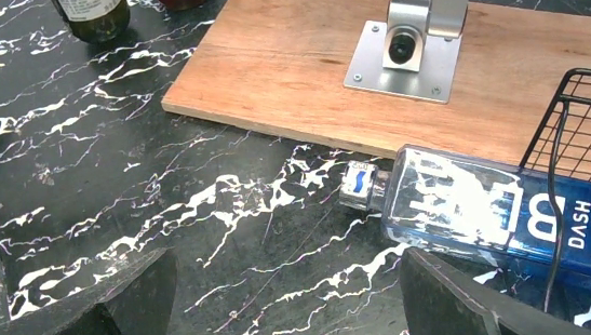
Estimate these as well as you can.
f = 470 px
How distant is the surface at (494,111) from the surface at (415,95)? 7.1 cm
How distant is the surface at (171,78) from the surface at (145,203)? 15.9 cm
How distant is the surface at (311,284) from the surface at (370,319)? 5.1 cm
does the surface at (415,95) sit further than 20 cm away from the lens yes
